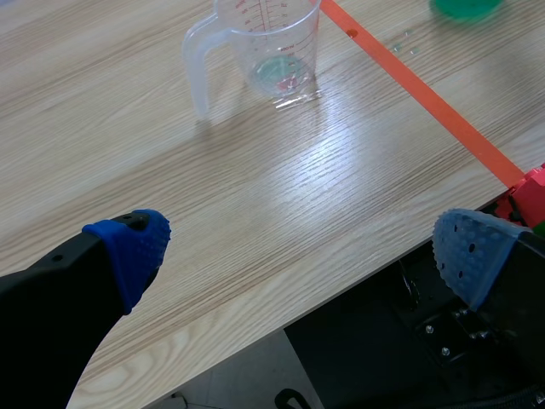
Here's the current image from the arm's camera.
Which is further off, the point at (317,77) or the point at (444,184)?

The point at (317,77).

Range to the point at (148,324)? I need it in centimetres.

Approximately 26.0 centimetres.

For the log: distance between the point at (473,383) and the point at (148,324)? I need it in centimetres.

Approximately 37.1 centimetres.

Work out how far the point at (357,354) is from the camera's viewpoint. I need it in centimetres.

Approximately 43.1 centimetres.

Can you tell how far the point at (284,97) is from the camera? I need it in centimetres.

Approximately 33.3 centimetres.

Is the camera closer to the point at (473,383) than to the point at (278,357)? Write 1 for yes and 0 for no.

1

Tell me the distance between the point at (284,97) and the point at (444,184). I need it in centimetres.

Approximately 17.0 centimetres.

